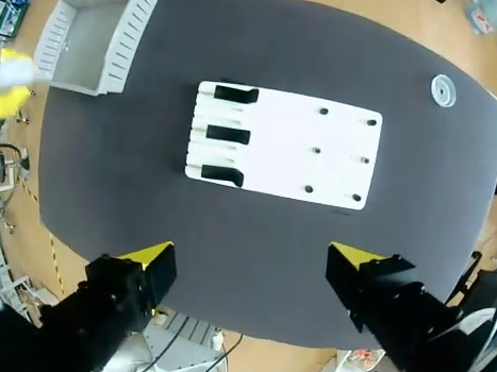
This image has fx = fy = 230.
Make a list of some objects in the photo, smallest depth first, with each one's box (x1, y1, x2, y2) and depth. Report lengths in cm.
- black plastic part: [214, 85, 260, 104]; 31.2 cm
- black plastic part: [206, 125, 250, 145]; 31.9 cm
- black plastic part: [201, 165, 244, 188]; 32.1 cm
- white plastic board: [185, 82, 382, 210]; 33.3 cm

